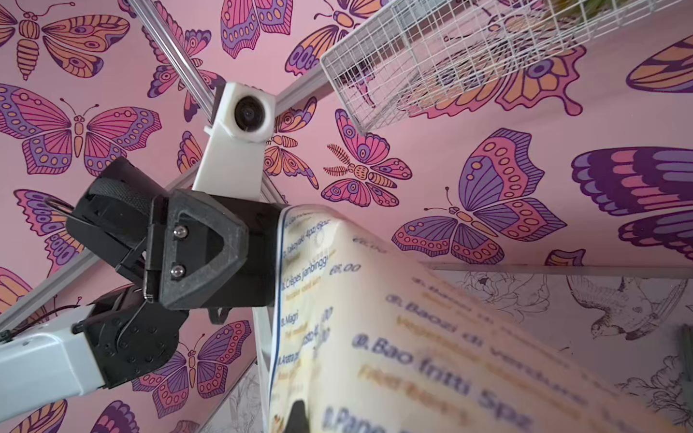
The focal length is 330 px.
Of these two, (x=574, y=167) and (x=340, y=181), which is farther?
(x=340, y=181)

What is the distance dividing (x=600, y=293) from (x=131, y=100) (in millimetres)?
877

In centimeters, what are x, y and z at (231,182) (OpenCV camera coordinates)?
(-8.2, -2.2, 22.3)

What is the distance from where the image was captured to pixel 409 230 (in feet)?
2.224

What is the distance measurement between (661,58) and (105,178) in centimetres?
50.9

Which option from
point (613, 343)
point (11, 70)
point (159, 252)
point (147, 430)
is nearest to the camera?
point (159, 252)

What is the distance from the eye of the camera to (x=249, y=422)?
22.53 inches

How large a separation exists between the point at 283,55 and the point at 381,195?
0.993ft

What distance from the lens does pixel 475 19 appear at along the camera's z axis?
16.11 inches

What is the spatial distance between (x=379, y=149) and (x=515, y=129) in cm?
21.4

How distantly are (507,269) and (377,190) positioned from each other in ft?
0.852

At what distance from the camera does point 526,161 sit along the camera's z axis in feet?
1.566

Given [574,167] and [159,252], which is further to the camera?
[574,167]

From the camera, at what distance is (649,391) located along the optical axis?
0.347 metres

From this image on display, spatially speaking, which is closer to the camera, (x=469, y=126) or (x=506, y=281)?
(x=469, y=126)

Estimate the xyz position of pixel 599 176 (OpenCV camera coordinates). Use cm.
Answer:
(30.4, -4.3, 44.2)

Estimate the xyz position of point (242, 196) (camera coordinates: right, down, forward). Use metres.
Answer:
(-0.076, -0.013, 0.228)

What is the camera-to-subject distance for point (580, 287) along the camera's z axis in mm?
472

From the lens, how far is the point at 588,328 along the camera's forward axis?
0.424 meters

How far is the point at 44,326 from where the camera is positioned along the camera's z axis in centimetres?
25.9

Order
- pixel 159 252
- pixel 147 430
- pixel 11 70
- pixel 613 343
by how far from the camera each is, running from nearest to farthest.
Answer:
pixel 159 252, pixel 613 343, pixel 11 70, pixel 147 430

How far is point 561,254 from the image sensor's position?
527 mm

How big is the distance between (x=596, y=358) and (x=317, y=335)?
1.397 feet
